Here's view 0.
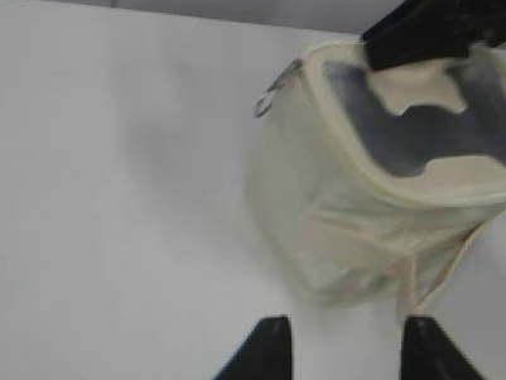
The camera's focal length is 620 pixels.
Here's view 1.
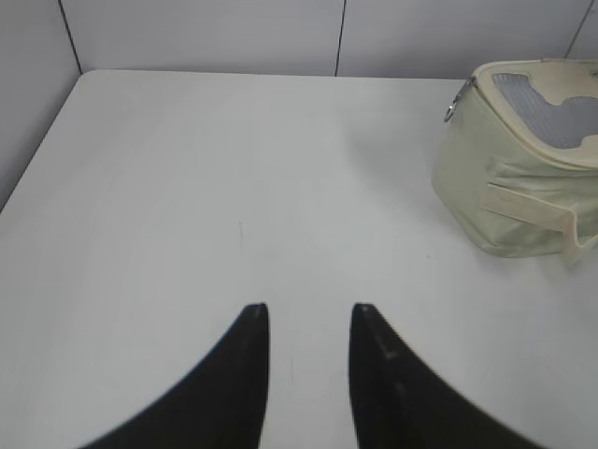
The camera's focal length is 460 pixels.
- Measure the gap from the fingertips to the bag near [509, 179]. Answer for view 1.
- 13.9 inches
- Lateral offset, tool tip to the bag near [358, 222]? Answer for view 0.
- Right 0.5 inches
